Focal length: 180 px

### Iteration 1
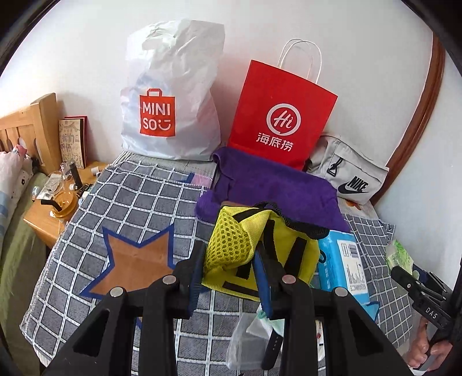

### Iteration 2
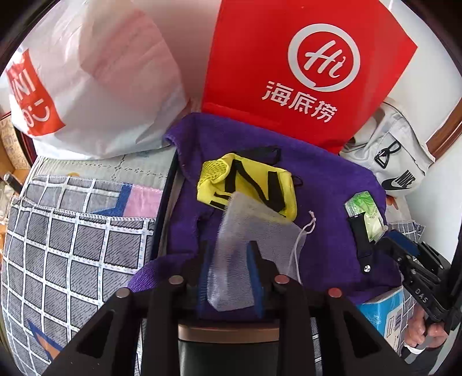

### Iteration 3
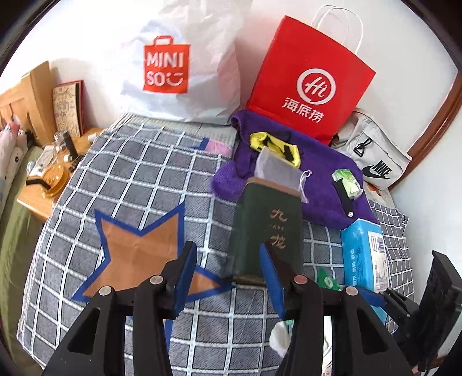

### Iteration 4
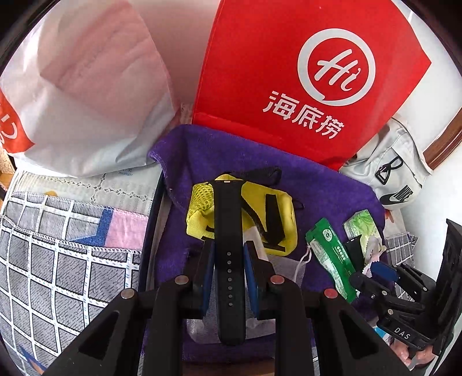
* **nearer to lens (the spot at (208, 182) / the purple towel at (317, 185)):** the spot at (208, 182)
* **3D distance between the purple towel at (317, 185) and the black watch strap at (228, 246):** 7 in
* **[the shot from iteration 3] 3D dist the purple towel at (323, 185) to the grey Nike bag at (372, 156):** 9 in
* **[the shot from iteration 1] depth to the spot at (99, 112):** 18 in
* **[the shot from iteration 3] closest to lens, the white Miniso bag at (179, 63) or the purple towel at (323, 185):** the white Miniso bag
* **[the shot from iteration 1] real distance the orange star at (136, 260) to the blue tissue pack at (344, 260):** 14 in
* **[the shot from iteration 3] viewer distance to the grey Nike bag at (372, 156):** 14 in
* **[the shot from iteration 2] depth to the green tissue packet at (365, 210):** 8 in
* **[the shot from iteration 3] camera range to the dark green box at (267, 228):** 7 in
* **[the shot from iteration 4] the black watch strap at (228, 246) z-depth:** 5 in
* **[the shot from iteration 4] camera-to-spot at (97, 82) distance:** 3 in
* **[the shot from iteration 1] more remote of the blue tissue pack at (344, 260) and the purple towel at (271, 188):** the purple towel
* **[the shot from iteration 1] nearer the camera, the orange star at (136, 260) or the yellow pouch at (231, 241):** the yellow pouch
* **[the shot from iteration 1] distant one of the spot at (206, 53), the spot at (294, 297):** the spot at (206, 53)
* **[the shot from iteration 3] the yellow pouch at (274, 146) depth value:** 13 in
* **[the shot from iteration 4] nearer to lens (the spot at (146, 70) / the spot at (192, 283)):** the spot at (192, 283)
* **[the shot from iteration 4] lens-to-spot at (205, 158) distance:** 7 in
